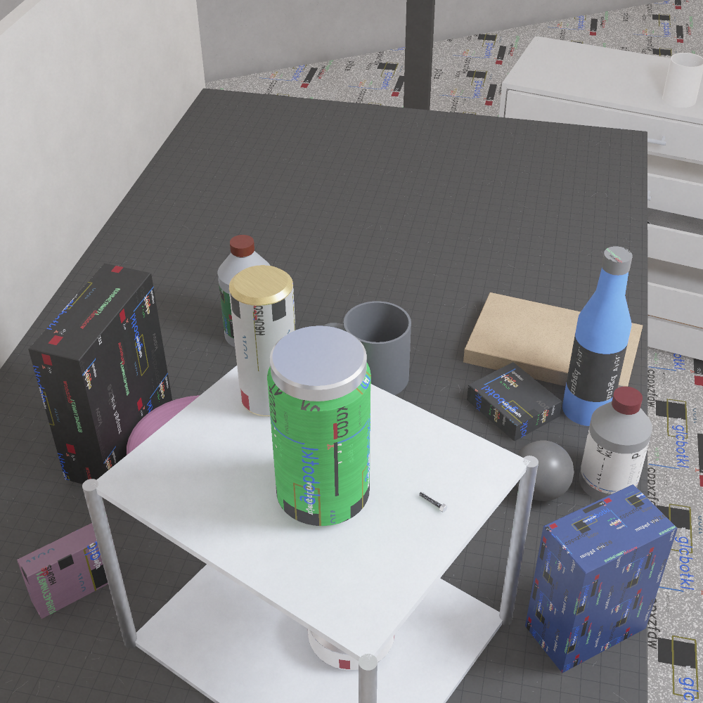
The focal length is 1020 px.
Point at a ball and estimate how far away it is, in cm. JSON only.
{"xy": [550, 469], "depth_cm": 109.0}
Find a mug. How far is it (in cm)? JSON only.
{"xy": [379, 329], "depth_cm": 129.0}
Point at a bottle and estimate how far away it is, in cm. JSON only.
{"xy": [600, 341], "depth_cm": 113.7}
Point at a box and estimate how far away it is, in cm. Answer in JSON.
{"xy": [101, 370], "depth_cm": 106.7}
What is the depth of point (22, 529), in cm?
110.7
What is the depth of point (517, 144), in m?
1.737
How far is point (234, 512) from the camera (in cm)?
82.5
